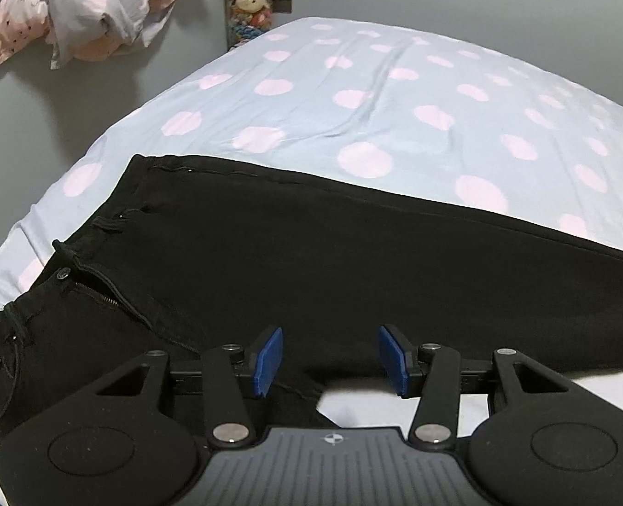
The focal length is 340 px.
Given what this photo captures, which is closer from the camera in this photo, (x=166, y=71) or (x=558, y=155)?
(x=558, y=155)

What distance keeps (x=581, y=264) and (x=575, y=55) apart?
1695 mm

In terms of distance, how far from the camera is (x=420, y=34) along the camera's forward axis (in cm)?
84.1

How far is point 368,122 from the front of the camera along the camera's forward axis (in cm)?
46.8

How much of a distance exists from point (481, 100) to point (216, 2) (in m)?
1.634

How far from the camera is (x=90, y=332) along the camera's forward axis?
234 millimetres

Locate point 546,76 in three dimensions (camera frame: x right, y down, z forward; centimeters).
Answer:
(69.6, -53.3, 75.0)

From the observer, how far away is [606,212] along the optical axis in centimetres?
37.0

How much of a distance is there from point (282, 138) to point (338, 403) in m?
0.335

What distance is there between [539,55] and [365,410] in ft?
6.240

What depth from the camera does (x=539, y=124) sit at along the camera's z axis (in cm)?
51.9

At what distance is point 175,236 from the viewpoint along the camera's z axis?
0.303 m

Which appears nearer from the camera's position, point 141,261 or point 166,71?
point 141,261

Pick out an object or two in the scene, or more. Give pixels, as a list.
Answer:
- pink pillow (20, 19)

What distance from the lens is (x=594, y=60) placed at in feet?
3.635

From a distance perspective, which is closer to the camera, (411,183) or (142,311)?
(142,311)

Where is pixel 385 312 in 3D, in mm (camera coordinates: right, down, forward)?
(58, 48, 266)

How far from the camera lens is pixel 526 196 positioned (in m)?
0.380
